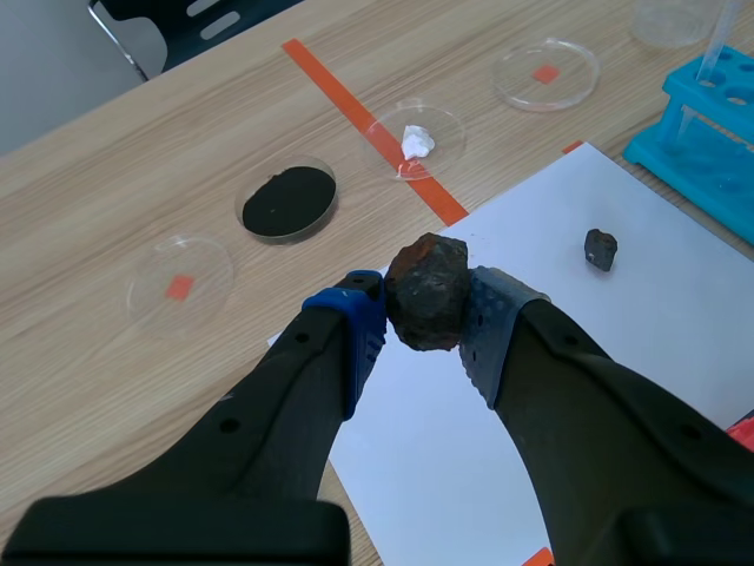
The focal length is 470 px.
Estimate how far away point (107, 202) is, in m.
0.435
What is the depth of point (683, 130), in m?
0.322
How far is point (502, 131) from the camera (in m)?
0.393
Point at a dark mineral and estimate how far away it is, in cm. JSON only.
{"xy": [429, 281], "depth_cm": 12.4}
